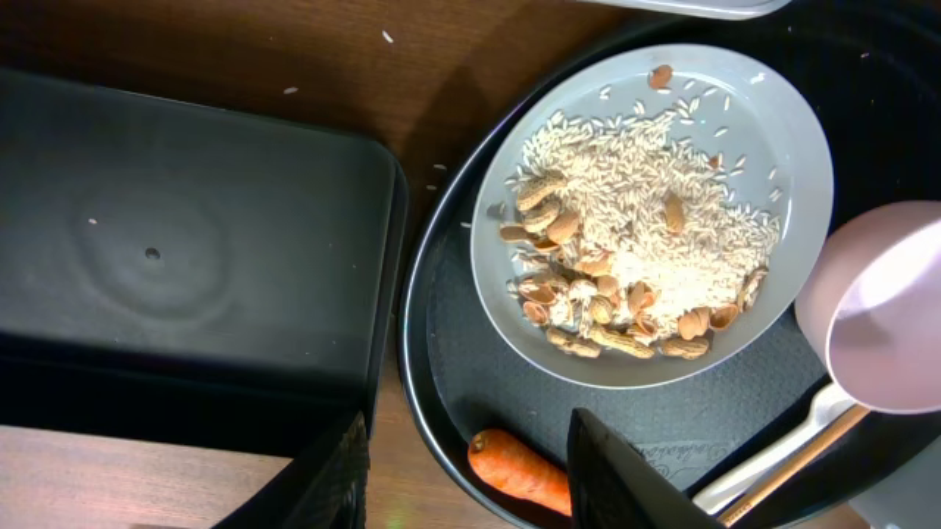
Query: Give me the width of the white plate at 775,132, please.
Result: Measured across, the white plate at 775,132 comes to 18.4 cm.
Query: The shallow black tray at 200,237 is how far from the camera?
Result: The distance between the lens and the shallow black tray at 200,237 is 26.0 cm.
